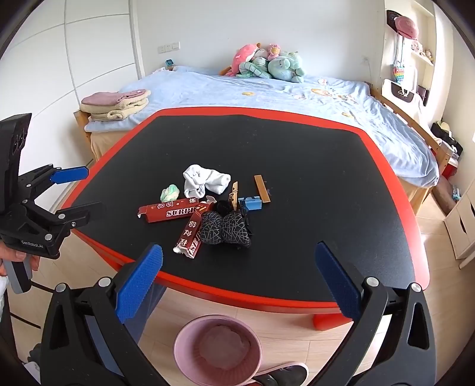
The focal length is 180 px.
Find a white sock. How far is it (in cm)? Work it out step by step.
Location: (205, 181)
Opposite edges: (185, 181), (229, 181)
Size in the image = 229 - 185 = 44 px
Actual size: about 6.7 cm
Distance from the camera = focal length * actual size / size in the image = 180 * 6.7 / 44 = 27.4 cm
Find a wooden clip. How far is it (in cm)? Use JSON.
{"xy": [234, 191], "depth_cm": 27.0}
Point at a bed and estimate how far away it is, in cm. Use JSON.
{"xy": [297, 88], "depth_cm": 106.6}
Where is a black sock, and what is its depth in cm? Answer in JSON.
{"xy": [225, 230], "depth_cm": 19.9}
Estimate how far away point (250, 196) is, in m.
0.277
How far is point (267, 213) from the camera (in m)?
0.255
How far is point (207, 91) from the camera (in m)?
0.959
